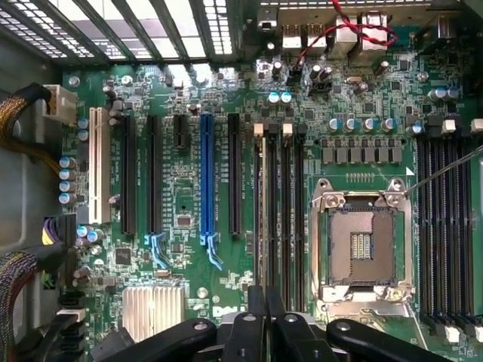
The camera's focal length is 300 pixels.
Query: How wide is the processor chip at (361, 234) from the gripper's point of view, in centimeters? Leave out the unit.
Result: 4.9
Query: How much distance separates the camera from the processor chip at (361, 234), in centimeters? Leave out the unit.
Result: 22.6
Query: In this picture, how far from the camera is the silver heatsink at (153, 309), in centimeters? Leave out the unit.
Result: 22.1
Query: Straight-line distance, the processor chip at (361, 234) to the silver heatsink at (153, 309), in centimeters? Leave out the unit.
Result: 16.7
